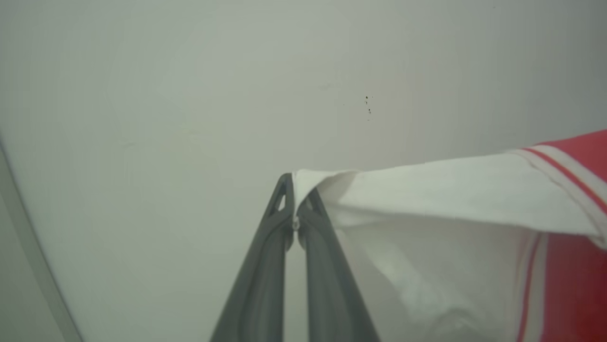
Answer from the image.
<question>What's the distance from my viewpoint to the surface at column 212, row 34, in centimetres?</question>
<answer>40.9 centimetres</answer>
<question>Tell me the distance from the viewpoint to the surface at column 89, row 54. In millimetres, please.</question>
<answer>394 millimetres</answer>
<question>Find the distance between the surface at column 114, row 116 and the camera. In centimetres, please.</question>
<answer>46.3 centimetres</answer>
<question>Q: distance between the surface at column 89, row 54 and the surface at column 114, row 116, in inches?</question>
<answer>4.8 inches</answer>
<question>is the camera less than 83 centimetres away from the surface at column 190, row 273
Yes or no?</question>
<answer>Yes</answer>
